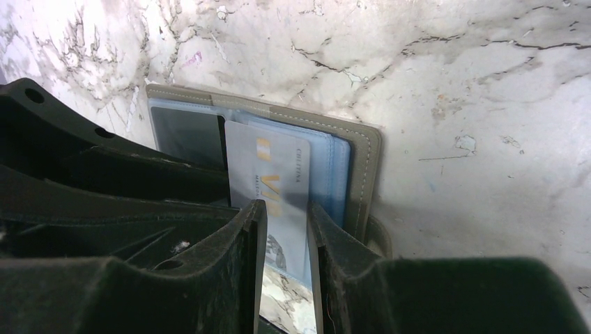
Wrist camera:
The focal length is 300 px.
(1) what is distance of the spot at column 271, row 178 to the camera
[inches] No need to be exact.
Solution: 6
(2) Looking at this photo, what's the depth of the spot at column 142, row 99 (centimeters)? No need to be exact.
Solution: 24
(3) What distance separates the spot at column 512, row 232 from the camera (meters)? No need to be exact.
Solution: 0.10
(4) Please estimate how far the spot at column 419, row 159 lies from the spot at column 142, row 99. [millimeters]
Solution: 213
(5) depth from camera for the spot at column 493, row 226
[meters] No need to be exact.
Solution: 0.11
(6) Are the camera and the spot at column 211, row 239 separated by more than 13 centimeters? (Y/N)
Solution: N
